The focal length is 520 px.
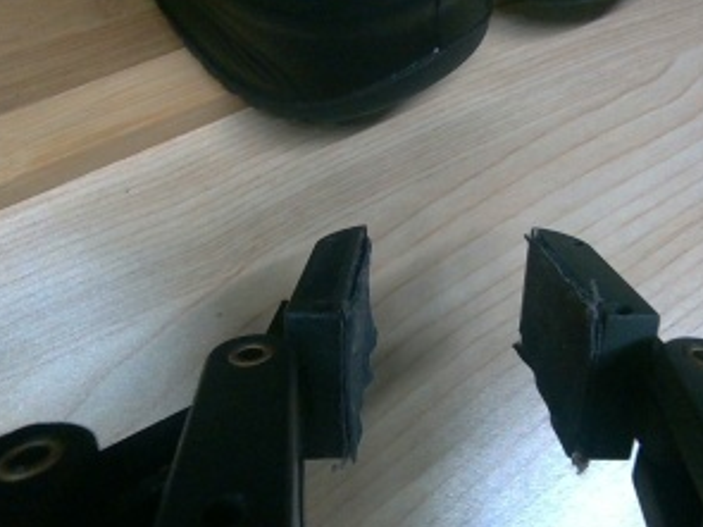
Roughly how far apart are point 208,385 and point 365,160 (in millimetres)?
102

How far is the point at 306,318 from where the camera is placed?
7.3 centimetres

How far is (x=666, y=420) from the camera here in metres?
0.062

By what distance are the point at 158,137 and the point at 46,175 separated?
30 mm

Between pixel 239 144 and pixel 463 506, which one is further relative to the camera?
pixel 239 144

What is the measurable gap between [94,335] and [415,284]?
0.276 feet

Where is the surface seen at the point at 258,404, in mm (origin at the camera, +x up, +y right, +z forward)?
(-17, -11, 65)

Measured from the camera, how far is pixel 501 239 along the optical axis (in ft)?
0.486

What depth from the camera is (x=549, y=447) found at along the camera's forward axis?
129 mm

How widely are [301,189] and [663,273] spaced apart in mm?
110

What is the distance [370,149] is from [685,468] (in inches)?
4.73

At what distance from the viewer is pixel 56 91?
154 mm

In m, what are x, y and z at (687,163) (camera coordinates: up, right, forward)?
(0.033, 0.110, 0.158)

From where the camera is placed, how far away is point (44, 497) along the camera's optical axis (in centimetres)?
5.6

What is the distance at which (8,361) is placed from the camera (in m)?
0.135

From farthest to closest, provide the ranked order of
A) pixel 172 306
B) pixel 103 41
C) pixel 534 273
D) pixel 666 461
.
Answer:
1. pixel 103 41
2. pixel 172 306
3. pixel 534 273
4. pixel 666 461

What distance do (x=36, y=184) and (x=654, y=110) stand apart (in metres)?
0.189

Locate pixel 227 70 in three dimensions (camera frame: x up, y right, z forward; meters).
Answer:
(0.051, -0.032, 0.138)

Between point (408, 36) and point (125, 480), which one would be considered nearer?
point (125, 480)

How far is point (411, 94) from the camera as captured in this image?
13.3 cm

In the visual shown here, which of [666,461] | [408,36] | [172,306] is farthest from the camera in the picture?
[172,306]

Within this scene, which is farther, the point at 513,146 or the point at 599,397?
the point at 513,146

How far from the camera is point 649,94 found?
166 mm
